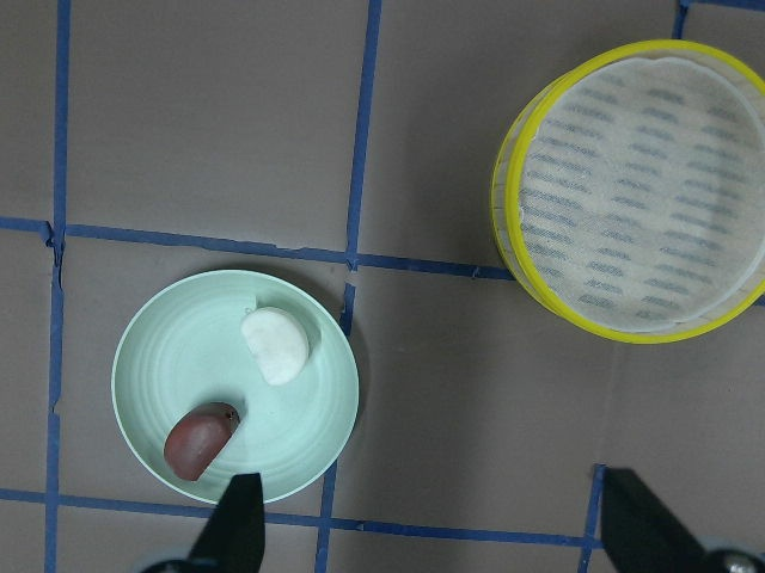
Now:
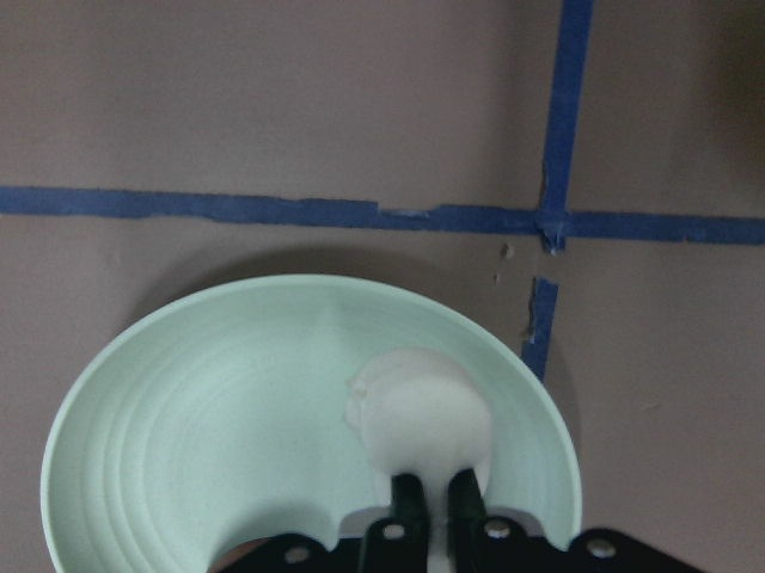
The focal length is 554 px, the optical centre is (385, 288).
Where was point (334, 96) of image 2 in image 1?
[257, 201]
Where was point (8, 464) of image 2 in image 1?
[93, 362]
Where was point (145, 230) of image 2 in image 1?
[173, 252]
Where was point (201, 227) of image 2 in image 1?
[198, 252]
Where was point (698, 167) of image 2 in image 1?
[410, 237]
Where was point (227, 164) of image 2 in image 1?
[211, 226]
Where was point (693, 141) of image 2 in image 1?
[407, 226]
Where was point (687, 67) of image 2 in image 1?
[401, 197]
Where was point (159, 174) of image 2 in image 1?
[182, 229]
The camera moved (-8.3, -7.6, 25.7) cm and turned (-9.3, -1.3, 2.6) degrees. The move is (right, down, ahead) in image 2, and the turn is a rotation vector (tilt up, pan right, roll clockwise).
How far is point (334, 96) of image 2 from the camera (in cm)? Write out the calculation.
Same point in image 1: (257, 201)
Lens distortion: small
With the camera's turn undone = (257, 201) rotated by (9.3, 1.3, -2.6) degrees = (259, 112)
Shift in x = 259 - 334 = -75 px
Pixels from centre = 259 - 385 = -126 px
Depth = (focal length * move right - pixels from centre * move ahead) / shift = (554 * (-8.3) - (-126) * 25.7) / (-75) = (-4598.2 - (-3238.2)) / (-75) = -1360 / (-75) = 18.1 cm
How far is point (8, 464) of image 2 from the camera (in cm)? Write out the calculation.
Same point in image 1: (93, 362)
Lens distortion: small
With the camera's turn undone = (93, 362) rotated by (9.3, 1.3, -2.6) degrees = (113, 284)
Shift in y = 284 - 464 = -180 px
Pixels from centre = 284 - 288 = -4 px
Depth = (focal length * move down - pixels from centre * move ahead) / shift = (554 * (-7.6) - (-4) * 25.7) / (-180) = (-4210.4 - (-102.8)) / (-180) = -4107.6 / (-180) = 22.8 cm
